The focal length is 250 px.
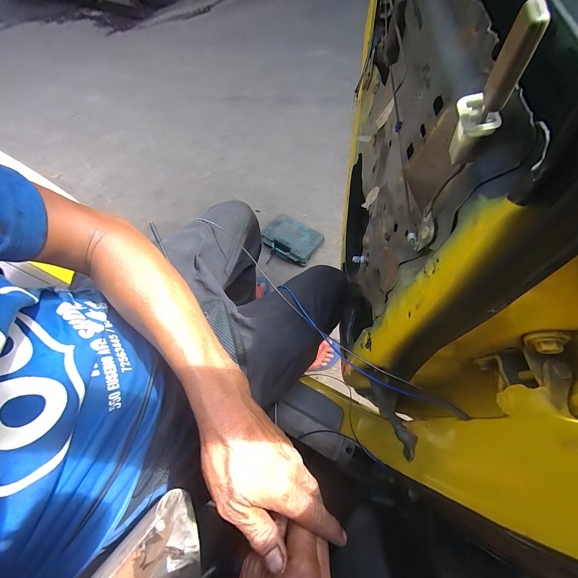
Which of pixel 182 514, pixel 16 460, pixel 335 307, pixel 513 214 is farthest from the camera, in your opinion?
pixel 335 307

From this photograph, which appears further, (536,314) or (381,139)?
(381,139)

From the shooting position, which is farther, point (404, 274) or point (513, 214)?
point (404, 274)

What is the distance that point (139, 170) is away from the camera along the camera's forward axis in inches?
55.08

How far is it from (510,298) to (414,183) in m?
0.138

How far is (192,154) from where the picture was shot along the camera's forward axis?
1454 millimetres

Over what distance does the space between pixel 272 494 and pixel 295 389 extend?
1.187ft

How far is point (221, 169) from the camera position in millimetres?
1370

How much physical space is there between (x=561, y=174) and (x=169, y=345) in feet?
0.945

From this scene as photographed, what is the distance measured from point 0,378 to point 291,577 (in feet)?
0.917

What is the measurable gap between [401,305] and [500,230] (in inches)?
4.89

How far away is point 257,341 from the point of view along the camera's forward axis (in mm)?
397

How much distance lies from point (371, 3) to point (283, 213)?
0.734m

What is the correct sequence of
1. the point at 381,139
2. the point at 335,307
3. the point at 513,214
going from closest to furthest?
the point at 513,214 → the point at 381,139 → the point at 335,307

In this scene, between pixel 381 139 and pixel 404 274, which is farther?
pixel 381 139

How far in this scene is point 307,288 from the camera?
1.665 feet

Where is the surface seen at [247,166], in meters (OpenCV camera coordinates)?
(-0.233, -0.684, 1.403)

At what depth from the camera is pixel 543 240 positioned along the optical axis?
124 millimetres

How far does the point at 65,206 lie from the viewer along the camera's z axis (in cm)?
24.4

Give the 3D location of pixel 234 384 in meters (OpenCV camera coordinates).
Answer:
(-0.052, 0.092, 0.241)

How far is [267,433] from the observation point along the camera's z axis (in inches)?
9.13

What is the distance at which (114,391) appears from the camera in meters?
0.250

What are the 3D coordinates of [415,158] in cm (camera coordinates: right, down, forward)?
(11.6, -11.9, 22.8)
